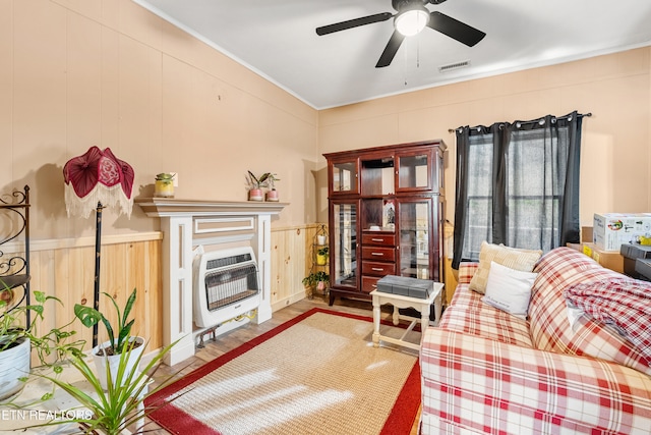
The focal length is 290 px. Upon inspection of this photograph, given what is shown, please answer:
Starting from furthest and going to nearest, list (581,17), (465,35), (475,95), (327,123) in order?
(327,123)
(475,95)
(581,17)
(465,35)

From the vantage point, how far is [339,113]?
4.19 metres

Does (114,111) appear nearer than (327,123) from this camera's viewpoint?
Yes

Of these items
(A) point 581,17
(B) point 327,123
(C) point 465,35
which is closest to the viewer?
(C) point 465,35

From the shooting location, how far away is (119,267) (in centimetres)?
206

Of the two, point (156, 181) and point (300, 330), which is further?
point (300, 330)

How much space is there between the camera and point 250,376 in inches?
82.4

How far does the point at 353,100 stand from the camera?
400 cm

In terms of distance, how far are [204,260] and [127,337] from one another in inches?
52.7

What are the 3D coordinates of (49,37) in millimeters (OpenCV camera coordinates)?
(-1680, -1095, 1734)

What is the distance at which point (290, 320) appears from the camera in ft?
10.3

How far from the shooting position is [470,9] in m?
2.20

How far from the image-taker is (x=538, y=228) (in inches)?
116

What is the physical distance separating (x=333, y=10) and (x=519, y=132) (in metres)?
2.27

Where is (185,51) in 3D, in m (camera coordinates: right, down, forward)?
(-1.21, -1.43, 2.46)

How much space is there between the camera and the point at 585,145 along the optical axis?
2.82 metres

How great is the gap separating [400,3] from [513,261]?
2.12 m

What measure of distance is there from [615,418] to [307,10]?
2.81 m

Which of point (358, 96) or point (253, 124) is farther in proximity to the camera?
point (358, 96)

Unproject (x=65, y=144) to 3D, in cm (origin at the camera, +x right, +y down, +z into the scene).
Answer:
(-165, -46, 181)

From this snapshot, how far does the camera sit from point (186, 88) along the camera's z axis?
2.48m

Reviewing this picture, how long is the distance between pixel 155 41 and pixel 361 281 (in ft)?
9.98

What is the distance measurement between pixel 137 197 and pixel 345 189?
2209 mm
